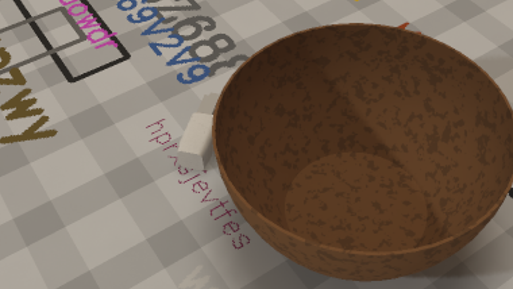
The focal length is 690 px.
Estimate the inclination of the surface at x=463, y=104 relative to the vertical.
About 18 degrees
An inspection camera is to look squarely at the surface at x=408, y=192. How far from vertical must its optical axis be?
About 0 degrees
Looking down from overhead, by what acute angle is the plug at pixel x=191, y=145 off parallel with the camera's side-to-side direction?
About 75 degrees
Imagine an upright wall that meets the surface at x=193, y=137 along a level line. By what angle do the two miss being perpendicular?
About 2 degrees
